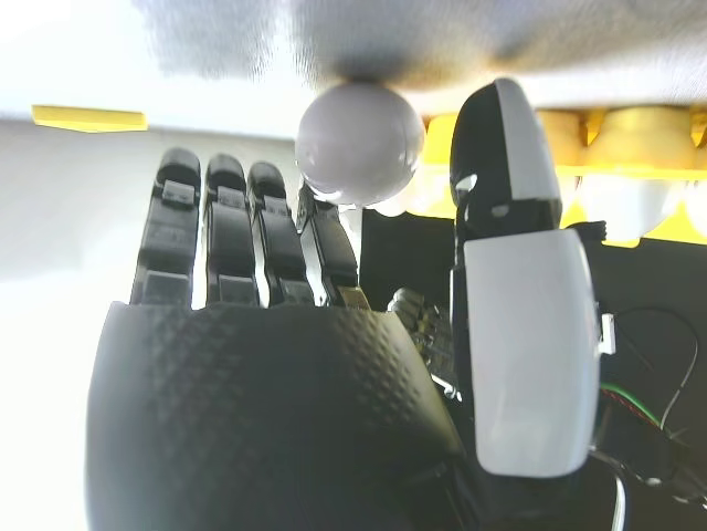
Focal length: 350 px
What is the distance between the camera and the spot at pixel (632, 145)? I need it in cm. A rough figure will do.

About 12 cm.

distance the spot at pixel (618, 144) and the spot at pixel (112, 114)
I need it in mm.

Around 248 mm.

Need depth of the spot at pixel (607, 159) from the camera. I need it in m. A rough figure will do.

Its depth is about 0.13 m.

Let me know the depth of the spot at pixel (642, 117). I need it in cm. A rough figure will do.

12 cm, roughly.

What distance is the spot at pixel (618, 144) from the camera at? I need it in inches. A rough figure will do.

The depth is 5 in.

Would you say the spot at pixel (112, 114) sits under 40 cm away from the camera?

yes

